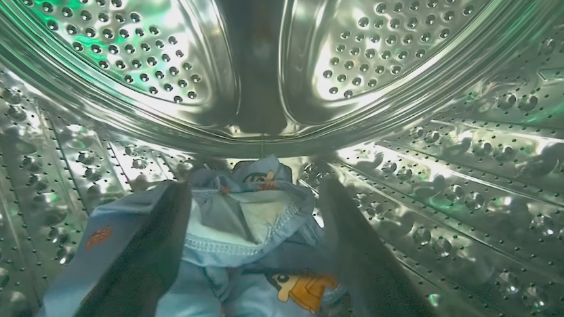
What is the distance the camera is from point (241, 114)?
307 mm

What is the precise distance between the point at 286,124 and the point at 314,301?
0.537 ft

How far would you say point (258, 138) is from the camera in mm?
318

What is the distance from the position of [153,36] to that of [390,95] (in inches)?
8.39

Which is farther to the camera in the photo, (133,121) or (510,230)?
(133,121)

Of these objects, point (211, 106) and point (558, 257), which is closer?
point (558, 257)

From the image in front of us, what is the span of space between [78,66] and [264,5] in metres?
0.166

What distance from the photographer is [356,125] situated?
1.022ft

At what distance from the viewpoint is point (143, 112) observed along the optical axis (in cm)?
29.7

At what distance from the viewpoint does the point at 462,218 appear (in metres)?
0.236

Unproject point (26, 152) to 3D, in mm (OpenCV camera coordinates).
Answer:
(-189, -4, 231)

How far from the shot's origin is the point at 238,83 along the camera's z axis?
11.28 inches

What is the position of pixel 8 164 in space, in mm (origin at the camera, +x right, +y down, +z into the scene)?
(-191, 5, 216)

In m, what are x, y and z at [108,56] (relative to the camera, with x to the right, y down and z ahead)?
(-0.149, -0.087, 0.267)

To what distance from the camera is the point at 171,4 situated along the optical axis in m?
0.245

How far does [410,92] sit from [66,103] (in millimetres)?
299

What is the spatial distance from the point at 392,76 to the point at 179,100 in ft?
0.638

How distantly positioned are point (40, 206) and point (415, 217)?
0.270 meters

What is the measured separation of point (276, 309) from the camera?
0.185m

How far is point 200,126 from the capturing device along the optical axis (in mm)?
311

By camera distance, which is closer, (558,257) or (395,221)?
(558,257)
